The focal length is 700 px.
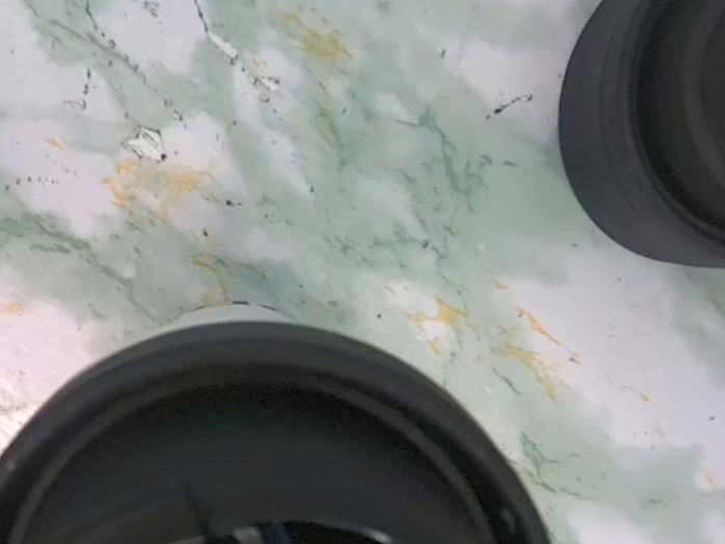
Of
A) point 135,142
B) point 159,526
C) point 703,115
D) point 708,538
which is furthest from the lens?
point 708,538

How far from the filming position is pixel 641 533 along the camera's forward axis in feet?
0.840

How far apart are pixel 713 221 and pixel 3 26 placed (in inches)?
8.04

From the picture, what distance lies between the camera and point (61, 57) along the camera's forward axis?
205mm

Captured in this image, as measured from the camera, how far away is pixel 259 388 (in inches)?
3.54

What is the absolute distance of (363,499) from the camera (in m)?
0.078

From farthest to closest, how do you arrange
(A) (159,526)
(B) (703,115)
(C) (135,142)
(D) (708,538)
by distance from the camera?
1. (D) (708,538)
2. (C) (135,142)
3. (B) (703,115)
4. (A) (159,526)

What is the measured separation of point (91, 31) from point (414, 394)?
0.166 metres

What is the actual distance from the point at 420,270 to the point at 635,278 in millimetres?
68

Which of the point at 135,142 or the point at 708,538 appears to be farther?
the point at 708,538

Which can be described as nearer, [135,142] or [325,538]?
[325,538]

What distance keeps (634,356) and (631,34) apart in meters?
0.097

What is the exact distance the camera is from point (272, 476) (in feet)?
0.251

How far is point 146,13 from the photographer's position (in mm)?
209

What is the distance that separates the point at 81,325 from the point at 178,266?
0.119 ft

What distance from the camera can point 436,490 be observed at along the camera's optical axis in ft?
0.289

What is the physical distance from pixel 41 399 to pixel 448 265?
13.8 cm

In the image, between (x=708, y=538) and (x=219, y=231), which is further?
(x=708, y=538)

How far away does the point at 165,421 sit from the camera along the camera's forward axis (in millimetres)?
85

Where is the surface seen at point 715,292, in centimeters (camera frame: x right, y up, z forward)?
(10.9, -0.8, 25.2)

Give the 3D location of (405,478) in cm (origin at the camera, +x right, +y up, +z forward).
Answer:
(0.5, -2.3, 8.5)

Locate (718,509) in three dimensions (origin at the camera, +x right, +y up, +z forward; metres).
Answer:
(0.117, -0.077, 0.260)

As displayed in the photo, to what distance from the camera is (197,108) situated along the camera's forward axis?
0.214 meters
